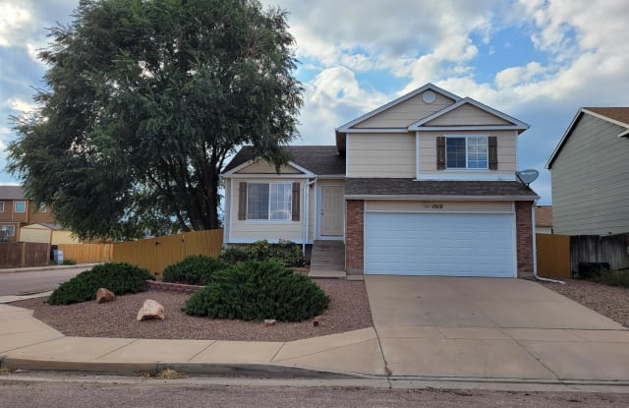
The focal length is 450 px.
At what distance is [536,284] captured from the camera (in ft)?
42.8

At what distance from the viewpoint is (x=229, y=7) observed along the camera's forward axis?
1633 cm

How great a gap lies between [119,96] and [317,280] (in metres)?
8.93

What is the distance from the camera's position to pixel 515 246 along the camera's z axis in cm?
1447

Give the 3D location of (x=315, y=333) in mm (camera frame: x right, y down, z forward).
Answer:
(27, 2342, 8102)

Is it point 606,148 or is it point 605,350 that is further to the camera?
point 606,148

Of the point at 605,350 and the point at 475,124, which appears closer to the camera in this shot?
the point at 605,350

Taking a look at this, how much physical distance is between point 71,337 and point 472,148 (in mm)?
13573

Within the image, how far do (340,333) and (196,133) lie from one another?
9907 millimetres

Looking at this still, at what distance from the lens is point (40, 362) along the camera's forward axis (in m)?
6.48

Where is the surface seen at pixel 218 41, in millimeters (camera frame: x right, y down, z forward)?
(-3494, -5912, 16359)

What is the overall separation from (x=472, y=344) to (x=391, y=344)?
1328 mm

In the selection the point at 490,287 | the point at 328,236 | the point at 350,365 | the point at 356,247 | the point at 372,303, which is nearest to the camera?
the point at 350,365

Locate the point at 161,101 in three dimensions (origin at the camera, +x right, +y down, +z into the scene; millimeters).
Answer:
(-5074, -3394, 14898)

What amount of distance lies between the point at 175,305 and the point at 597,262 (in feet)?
45.2

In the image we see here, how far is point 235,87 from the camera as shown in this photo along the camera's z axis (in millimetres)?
16312

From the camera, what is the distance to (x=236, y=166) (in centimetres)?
1834

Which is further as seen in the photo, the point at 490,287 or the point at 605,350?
the point at 490,287

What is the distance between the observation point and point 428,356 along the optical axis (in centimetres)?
675

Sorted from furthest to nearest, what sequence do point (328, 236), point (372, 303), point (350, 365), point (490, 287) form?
point (328, 236)
point (490, 287)
point (372, 303)
point (350, 365)

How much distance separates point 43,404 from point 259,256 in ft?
37.8

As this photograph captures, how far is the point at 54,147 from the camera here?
1666 centimetres

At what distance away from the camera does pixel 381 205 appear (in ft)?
49.0
